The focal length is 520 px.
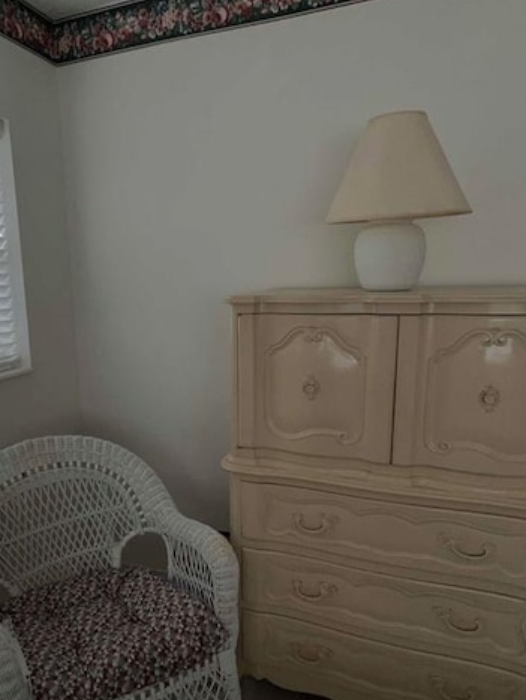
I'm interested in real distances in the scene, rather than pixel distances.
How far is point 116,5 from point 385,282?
4.49 ft

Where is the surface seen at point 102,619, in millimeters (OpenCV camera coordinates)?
(-443, 745, 1335)

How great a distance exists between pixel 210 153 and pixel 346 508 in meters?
1.28

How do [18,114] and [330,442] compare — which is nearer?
[330,442]

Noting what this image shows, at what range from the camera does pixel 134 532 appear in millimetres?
1641

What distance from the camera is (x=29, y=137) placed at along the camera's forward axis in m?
1.83

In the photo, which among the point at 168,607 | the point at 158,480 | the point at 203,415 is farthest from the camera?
the point at 203,415

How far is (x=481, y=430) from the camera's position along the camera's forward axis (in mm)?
1388

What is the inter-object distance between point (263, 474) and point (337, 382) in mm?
341

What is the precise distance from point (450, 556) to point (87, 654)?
3.17 feet

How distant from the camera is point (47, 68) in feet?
6.29

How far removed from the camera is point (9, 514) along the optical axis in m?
1.49

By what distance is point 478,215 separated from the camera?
172 centimetres

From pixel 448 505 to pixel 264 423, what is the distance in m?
0.52

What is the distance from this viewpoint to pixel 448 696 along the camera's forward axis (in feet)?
4.80

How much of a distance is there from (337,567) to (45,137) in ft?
5.94

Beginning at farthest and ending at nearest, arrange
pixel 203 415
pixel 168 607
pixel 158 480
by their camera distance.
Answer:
pixel 203 415
pixel 158 480
pixel 168 607

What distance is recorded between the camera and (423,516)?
55.9 inches

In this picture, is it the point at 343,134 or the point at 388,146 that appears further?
the point at 343,134

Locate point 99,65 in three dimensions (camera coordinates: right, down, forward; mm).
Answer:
(-615, -1044, 1923)

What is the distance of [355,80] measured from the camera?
1.75 meters

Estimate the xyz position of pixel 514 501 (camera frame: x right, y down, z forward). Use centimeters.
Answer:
(60, 38, 135)
